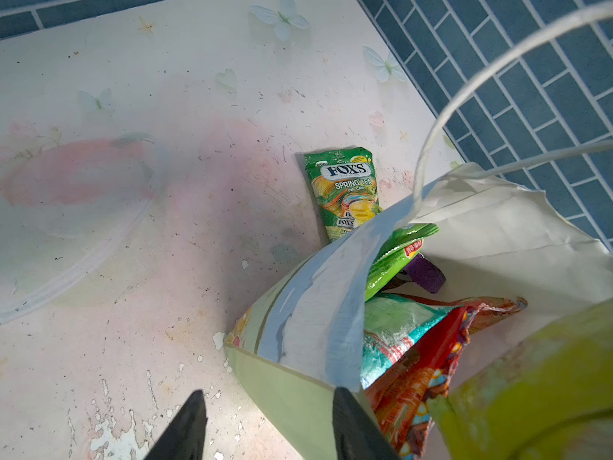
| left-right and up-down from the tool axis to the green packet near <340, 171> | right 4.5 in, up 0.0 in |
| fingertip advance needed to reach the green packet near <340, 171> | 14.0 in |
